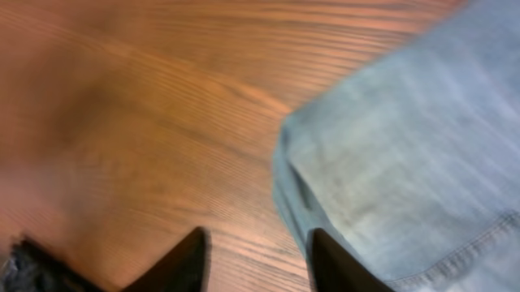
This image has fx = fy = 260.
Question for the scene: gripper goes 0.2 meters ahead in its facing direction — is the denim at pixel 396,162 still beyond it?
A: Yes
B: No
B
The denim at pixel 396,162 is to the right of the end effector, true?
A: No
B: Yes
B
